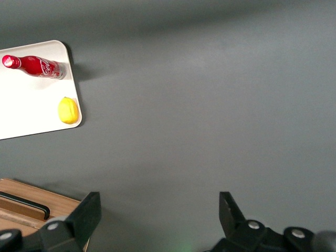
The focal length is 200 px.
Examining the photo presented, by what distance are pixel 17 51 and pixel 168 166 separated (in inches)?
23.20

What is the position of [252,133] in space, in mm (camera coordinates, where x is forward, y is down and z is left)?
(634, 21, -257)

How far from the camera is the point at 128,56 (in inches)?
23.98

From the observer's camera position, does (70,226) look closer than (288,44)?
Yes

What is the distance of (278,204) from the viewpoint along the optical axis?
0.668 meters

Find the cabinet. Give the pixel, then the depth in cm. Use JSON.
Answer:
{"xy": [26, 212], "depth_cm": 56.7}

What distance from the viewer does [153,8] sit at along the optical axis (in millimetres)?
587

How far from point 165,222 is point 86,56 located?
59.6 cm

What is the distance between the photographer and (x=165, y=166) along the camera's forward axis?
658 mm

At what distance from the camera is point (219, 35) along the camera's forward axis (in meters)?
0.594

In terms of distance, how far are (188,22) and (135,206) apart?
0.607 meters

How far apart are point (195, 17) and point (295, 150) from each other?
513mm

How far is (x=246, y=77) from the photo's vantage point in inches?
23.99

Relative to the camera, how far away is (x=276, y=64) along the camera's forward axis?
0.602m

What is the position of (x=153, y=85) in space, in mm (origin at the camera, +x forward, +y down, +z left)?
(620, -127, 50)

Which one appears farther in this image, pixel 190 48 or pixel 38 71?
pixel 190 48

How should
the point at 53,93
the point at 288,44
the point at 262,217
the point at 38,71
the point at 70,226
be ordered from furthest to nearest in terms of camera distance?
the point at 262,217 → the point at 53,93 → the point at 288,44 → the point at 38,71 → the point at 70,226

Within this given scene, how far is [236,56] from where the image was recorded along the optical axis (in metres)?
0.601
